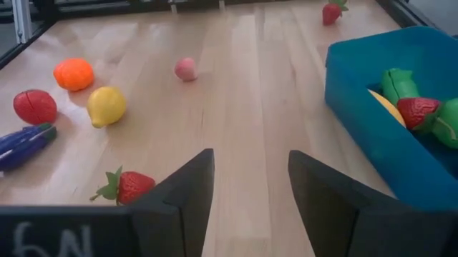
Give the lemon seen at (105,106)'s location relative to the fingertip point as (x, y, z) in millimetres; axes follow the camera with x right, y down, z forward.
(-159, -43, 170)
